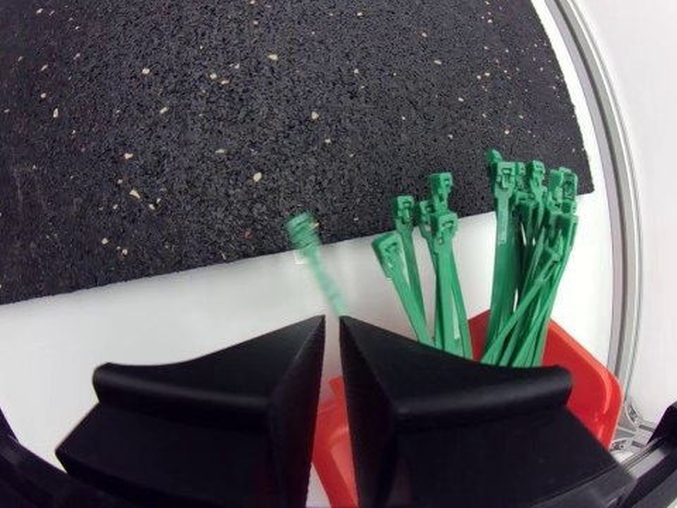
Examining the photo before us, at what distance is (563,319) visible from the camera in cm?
26.3

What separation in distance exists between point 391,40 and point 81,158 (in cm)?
20.2

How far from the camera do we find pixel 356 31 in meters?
0.169

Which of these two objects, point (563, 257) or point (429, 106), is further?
point (429, 106)

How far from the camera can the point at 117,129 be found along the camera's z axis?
5.06 inches

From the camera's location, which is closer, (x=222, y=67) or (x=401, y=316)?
(x=222, y=67)

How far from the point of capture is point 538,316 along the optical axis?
0.399ft

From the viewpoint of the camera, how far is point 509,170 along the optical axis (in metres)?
0.109

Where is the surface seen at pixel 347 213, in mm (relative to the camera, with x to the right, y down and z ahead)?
(5, -22, 171)

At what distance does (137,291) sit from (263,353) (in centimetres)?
12.2

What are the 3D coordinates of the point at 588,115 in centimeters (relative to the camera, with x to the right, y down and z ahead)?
(32.4, -17.4, 29.0)

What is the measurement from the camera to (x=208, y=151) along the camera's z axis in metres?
0.146

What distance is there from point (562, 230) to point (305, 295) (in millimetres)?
133

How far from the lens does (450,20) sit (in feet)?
0.638

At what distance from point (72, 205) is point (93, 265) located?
34 millimetres

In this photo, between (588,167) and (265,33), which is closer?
(265,33)

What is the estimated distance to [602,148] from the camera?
294 millimetres

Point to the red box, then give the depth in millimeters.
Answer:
(590, 394), 118 millimeters
